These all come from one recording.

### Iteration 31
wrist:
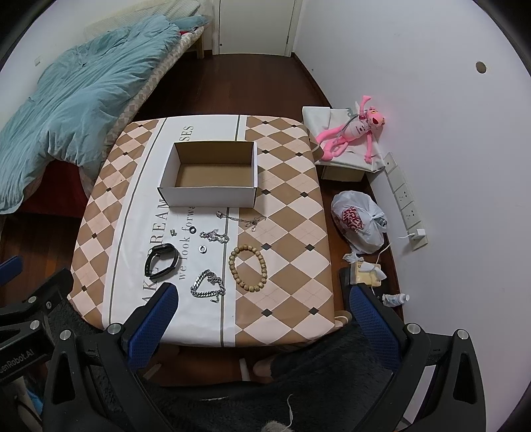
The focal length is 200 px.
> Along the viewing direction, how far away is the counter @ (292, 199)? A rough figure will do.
The camera is 430 mm from the counter @ (292, 199).

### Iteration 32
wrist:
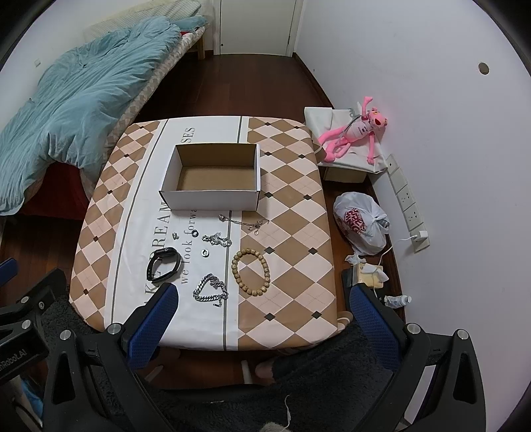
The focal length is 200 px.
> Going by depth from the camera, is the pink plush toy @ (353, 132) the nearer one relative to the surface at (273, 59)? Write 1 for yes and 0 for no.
1
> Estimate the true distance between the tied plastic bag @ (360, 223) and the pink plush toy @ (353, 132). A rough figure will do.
Around 454 mm, point to point.

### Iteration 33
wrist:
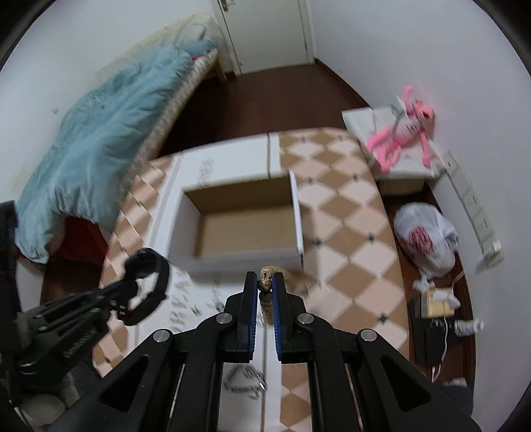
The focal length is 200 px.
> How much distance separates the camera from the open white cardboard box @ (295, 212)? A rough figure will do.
Estimated at 244 mm.
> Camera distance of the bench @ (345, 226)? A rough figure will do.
299 mm.

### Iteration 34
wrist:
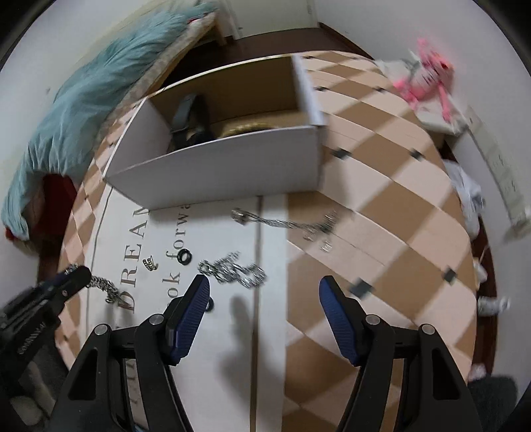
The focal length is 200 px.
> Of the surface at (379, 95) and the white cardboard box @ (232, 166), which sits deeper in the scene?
The surface at (379, 95), by depth.

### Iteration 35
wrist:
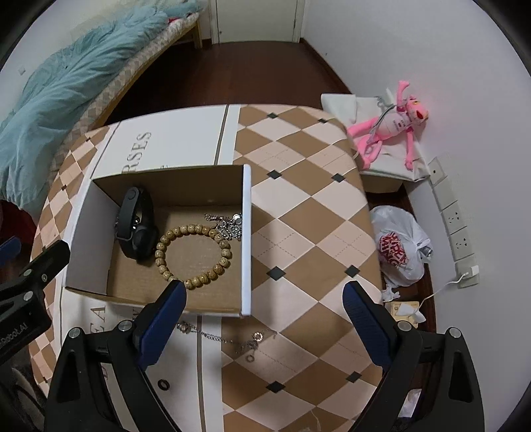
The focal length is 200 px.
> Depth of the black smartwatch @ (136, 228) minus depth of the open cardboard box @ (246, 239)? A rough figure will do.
Around 42 mm, I think.
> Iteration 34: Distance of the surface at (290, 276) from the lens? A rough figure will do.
Somewhere near 145 mm.
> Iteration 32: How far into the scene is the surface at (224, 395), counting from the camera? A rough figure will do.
The camera is 281 mm from the surface at (224, 395).
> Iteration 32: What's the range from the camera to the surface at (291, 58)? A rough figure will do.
1847 mm.
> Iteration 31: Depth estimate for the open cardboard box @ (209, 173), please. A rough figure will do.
Approximately 435 mm.
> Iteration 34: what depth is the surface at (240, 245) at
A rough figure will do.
I'd estimate 163 mm.
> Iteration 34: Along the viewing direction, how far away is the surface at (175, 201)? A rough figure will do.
Approximately 182 mm.
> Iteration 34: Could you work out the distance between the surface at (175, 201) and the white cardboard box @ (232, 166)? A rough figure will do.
Around 80 mm, point to point.
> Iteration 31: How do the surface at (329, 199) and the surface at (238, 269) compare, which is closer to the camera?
The surface at (238, 269), by the look of it.
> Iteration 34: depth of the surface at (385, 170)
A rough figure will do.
Estimated at 158 mm.
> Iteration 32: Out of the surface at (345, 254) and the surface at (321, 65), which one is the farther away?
Farther: the surface at (321, 65)
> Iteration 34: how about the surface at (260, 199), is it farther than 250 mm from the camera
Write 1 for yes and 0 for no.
0
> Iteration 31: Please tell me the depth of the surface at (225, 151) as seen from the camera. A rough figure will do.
415 mm.
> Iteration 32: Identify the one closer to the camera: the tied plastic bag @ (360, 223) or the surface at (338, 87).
The closer one is the tied plastic bag @ (360, 223).
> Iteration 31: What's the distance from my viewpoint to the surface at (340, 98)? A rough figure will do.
Estimated at 1103 mm.
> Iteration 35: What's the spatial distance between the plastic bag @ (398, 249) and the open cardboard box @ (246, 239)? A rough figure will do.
That's roughly 533 mm.
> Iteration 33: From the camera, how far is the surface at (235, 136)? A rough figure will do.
Looks like 1233 mm.
